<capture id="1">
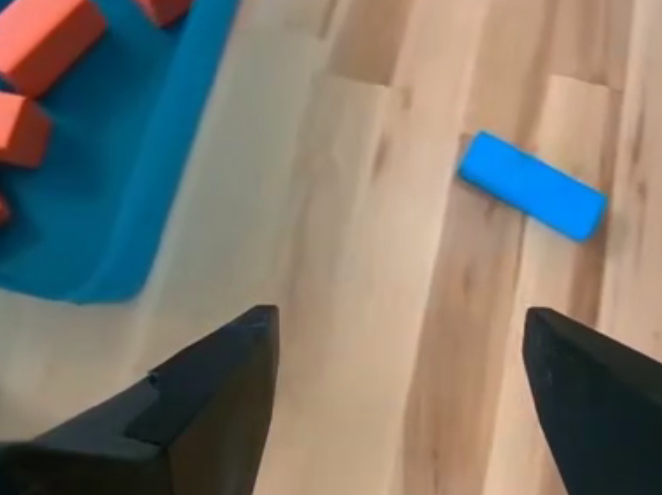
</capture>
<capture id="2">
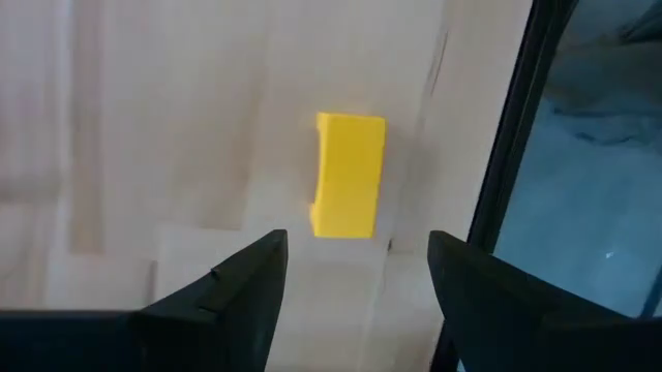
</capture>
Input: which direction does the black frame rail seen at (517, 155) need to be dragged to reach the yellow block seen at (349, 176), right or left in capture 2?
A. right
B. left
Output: B
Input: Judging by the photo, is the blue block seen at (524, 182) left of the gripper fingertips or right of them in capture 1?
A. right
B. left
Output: A
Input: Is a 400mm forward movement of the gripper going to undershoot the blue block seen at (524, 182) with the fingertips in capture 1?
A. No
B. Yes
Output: A
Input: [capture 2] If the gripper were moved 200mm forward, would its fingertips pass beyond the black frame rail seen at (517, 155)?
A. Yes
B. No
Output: A
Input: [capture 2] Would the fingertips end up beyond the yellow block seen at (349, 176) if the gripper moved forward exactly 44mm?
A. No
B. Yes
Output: A
